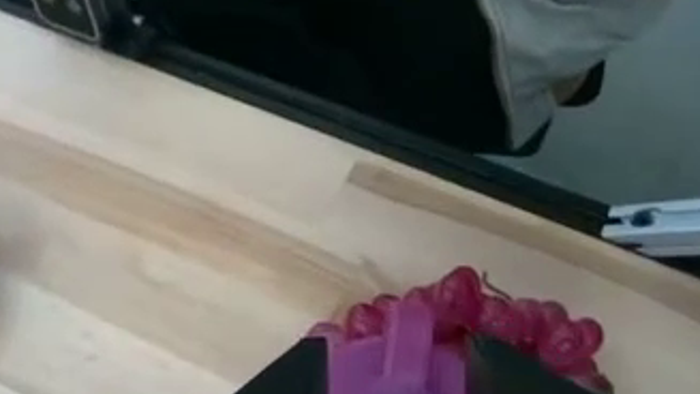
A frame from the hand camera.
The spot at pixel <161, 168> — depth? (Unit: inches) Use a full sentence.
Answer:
The spot at pixel <161, 168> has a depth from the camera of 14.4 in.
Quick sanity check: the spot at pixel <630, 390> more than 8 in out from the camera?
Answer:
Yes.
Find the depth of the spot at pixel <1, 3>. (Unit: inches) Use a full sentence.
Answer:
The distance between the camera and the spot at pixel <1, 3> comes out to 16.9 in.
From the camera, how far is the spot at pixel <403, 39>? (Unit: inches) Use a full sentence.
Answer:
In camera coordinates, the spot at pixel <403, 39> has a depth of 25.0 in.
